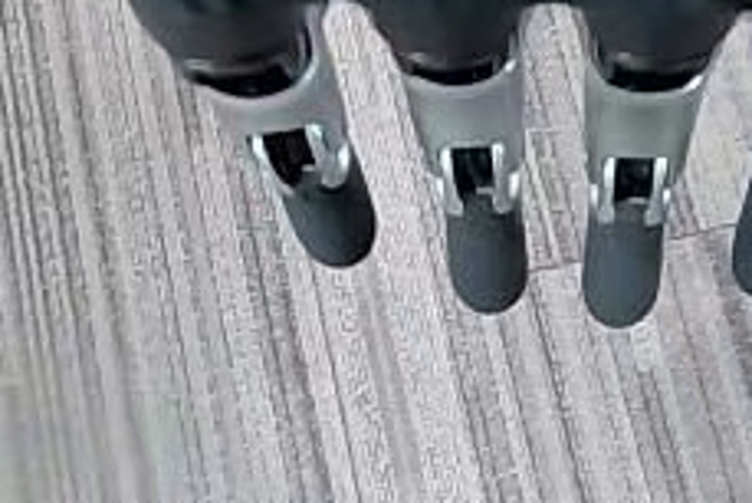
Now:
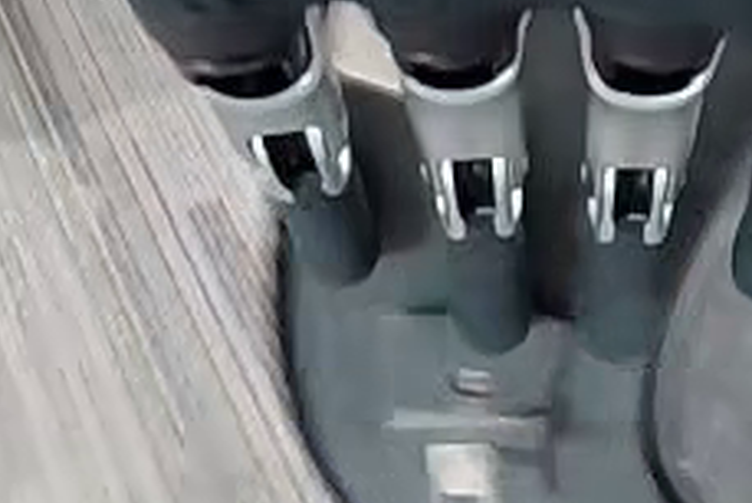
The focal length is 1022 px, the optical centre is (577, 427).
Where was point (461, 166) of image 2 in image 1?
on the gripper
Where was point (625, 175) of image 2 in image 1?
on the gripper
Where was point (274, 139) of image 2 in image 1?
on the gripper
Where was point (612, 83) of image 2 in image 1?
on the gripper
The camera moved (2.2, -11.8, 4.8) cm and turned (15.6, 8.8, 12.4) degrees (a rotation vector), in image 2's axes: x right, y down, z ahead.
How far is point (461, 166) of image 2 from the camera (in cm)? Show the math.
In image 1: it moves with the camera, so can't triangulate
Depth by eye ≈ 15.0 cm
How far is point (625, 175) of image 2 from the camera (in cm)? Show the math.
In image 1: it moves with the camera, so can't triangulate
Depth by eye ≈ 15.3 cm
